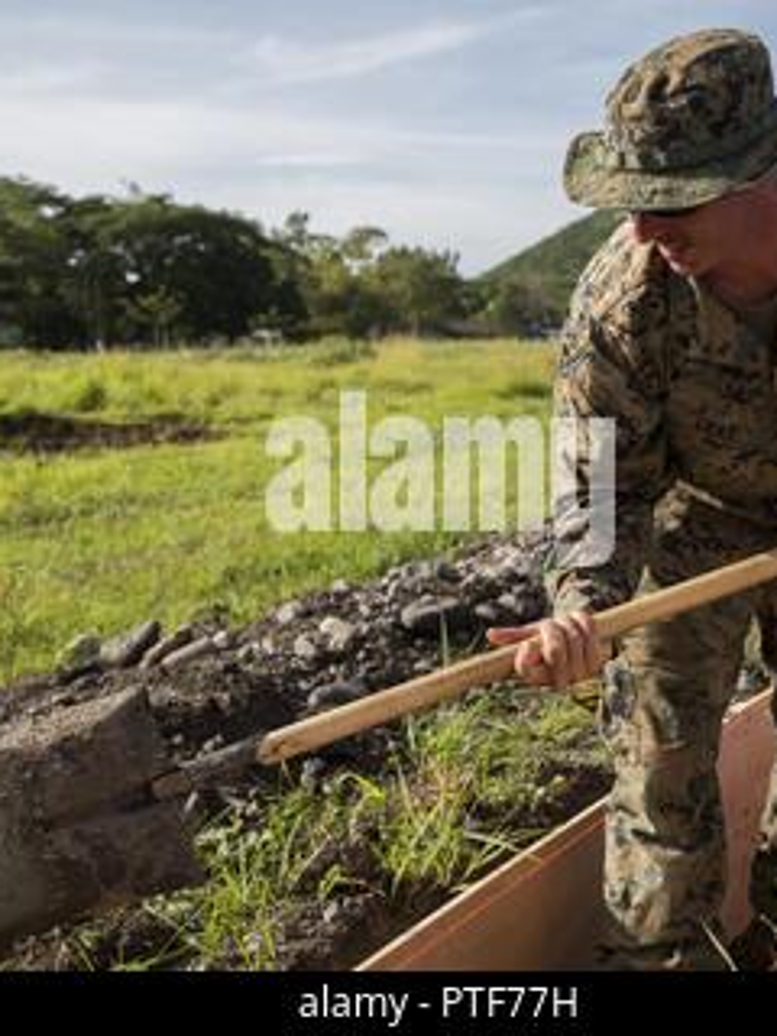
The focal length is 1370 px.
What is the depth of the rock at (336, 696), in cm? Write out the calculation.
Edges: (306, 703), (364, 686)
Physical span ~ 17.4 cm
Apparent span = sqrt((364 - 306)**2 + (703 - 686)**2) = 60 px
Depth = focal length * physical span / apparent span = 1370 * 17.4 / 60 = 397.3 cm
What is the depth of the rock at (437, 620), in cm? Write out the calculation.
Edges: (399, 620), (476, 620)
Physical span ~ 26.0 cm
Apparent span = 476 - 399 = 77 px
Depth = focal length * physical span / apparent span = 1370 * 26.0 / 77 = 462.6 cm
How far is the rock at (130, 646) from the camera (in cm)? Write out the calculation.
Edges: (100, 661), (162, 630)
Physical span ~ 23.9 cm
Apparent span = sqrt((162 - 100)**2 + (661 - 630)**2) = 69 px
Depth = focal length * physical span / apparent span = 1370 * 23.9 / 69 = 474.5 cm
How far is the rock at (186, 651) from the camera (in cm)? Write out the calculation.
Edges: (161, 666), (212, 641)
Physical span ~ 18.5 cm
Apparent span = sqrt((212 - 161)**2 + (666 - 641)**2) = 57 px
Depth = focal length * physical span / apparent span = 1370 * 18.5 / 57 = 444.6 cm
